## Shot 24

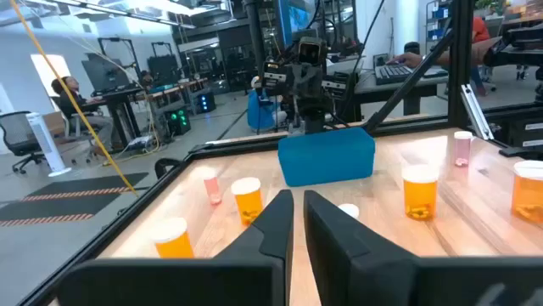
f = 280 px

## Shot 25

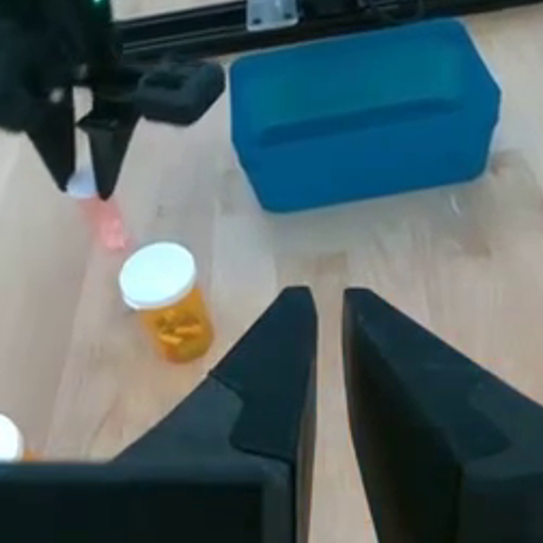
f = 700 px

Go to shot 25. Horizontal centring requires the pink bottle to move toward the right.
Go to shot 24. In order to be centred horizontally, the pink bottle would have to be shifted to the left.
